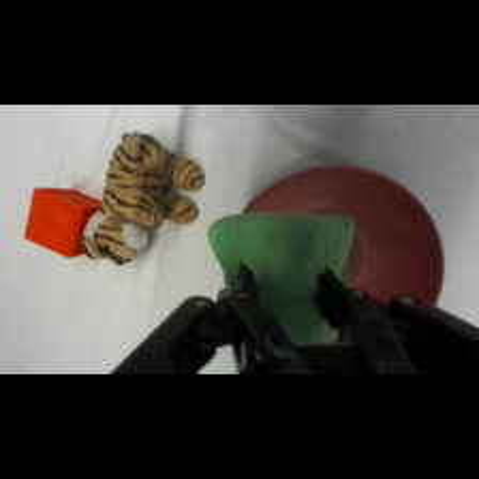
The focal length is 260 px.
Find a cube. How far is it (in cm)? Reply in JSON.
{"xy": [58, 219], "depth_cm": 26.4}
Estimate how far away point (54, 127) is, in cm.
30.0
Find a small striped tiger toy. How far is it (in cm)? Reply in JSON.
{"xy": [137, 197], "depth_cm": 23.3}
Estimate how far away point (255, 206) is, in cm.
22.4
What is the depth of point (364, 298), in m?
0.109
